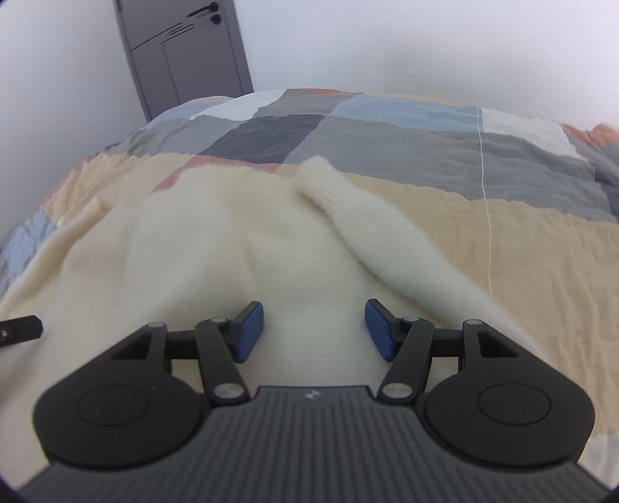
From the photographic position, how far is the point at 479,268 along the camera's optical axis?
0.203 metres

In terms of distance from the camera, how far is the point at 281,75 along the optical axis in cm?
114.9

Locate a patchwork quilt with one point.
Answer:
(348, 128)

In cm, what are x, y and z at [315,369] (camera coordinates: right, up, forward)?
(0.0, -5.9, 12.8)

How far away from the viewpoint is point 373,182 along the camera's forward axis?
0.993 ft

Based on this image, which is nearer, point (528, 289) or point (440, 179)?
point (528, 289)

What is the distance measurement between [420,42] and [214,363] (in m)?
1.166

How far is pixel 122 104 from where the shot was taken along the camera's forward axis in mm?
1422

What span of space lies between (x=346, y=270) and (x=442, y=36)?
1.084 meters

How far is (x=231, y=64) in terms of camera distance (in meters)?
1.188

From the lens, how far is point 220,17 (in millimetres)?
1006

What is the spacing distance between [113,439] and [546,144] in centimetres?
53.6

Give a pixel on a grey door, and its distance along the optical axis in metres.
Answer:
(181, 50), 1.206 metres

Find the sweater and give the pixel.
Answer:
(217,247)

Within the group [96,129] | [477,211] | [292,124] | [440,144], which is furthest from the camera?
[96,129]

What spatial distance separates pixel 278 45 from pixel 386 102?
0.865m

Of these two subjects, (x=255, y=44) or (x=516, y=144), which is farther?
(x=255, y=44)

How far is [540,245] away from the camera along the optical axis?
0.673 feet

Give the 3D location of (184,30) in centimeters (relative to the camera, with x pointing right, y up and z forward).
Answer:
(-70.1, 114.9, 110.6)

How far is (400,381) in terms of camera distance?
2.44 inches
